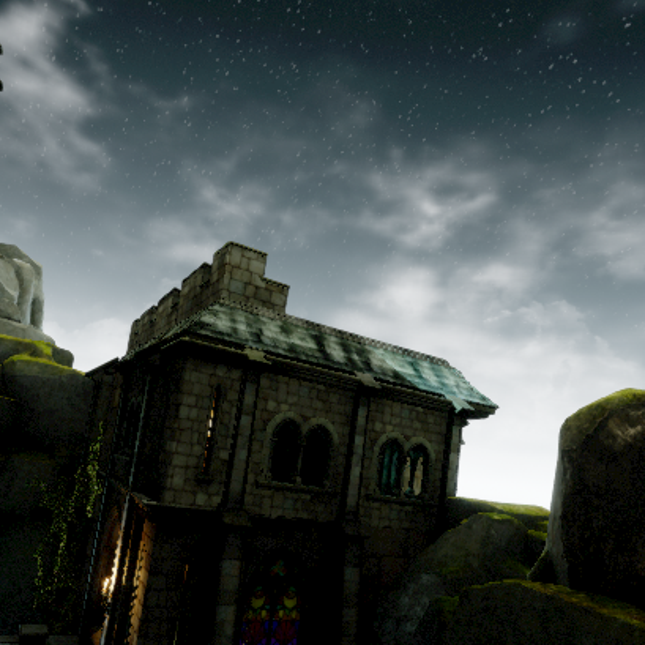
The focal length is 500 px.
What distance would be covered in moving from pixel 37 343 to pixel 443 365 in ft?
64.7

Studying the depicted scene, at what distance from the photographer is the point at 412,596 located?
13.2 m

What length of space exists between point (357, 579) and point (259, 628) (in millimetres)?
7970

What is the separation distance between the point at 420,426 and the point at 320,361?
4.19 m

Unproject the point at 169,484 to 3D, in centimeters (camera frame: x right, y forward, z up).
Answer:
(-390, 1203, -417)

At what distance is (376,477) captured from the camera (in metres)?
15.4

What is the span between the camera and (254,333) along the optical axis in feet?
48.0

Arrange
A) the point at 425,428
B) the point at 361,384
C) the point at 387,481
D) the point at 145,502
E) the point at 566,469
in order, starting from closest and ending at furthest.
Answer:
the point at 566,469 → the point at 145,502 → the point at 361,384 → the point at 425,428 → the point at 387,481

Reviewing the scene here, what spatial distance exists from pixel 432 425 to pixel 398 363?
7.79ft

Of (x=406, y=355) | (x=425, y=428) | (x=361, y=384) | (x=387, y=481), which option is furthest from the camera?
(x=387, y=481)

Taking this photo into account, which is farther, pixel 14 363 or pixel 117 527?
pixel 14 363

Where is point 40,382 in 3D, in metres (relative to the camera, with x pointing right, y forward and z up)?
(-13.43, 22.38, -2.89)

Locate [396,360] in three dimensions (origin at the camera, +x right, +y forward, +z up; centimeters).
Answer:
(248, 1784, -145)

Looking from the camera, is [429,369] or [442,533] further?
[429,369]

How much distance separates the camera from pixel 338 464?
48.3ft

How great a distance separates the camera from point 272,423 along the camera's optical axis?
13764 mm

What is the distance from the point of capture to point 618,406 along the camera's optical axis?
8.40 metres

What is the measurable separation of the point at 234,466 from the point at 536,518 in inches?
360

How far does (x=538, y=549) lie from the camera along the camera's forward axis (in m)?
13.1

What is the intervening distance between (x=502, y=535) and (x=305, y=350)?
24.1 ft

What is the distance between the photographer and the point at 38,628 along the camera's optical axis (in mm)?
14448

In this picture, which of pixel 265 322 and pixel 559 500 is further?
pixel 265 322

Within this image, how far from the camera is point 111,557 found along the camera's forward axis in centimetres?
1541
